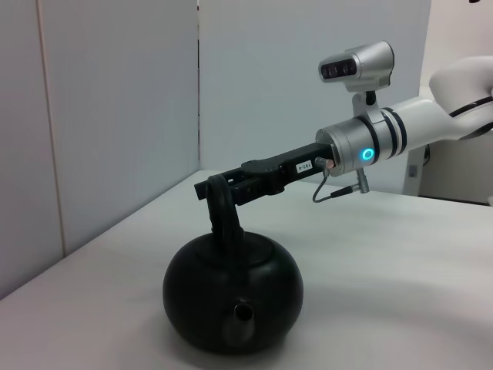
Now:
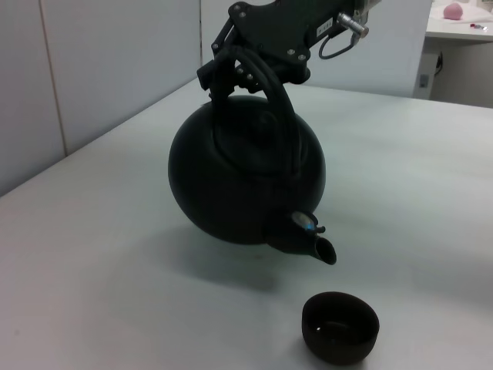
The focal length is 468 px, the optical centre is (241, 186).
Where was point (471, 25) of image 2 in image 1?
hidden
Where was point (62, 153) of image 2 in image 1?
[60, 254]
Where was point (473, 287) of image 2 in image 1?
out of view
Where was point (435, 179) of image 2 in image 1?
[430, 280]
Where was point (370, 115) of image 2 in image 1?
[362, 212]
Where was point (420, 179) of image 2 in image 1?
[416, 281]
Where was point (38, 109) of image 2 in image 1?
[40, 212]
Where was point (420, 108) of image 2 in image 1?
[411, 205]
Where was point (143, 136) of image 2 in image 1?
[141, 235]
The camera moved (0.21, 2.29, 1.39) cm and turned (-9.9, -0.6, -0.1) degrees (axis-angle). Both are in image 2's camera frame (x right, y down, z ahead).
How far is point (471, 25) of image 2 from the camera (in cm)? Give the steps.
In image 1: hidden, so can't triangulate
Depth by eye ≈ 168.0 cm
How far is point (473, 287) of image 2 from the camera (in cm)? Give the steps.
In image 1: out of view, so can't triangulate
Depth by eye ≈ 39.3 cm
